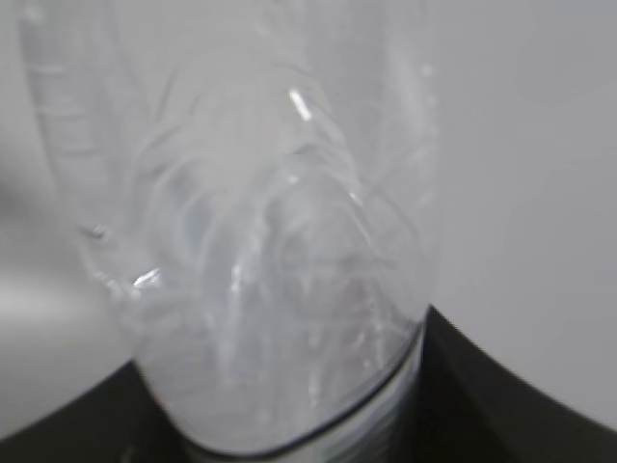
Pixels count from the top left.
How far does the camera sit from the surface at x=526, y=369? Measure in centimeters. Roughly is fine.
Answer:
30 cm
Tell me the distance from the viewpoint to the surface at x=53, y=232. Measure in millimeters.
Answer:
199 mm
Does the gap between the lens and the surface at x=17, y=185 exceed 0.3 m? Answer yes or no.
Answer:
no
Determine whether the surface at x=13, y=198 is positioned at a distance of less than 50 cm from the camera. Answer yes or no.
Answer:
yes
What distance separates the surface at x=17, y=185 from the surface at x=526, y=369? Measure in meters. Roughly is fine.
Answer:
0.30 m
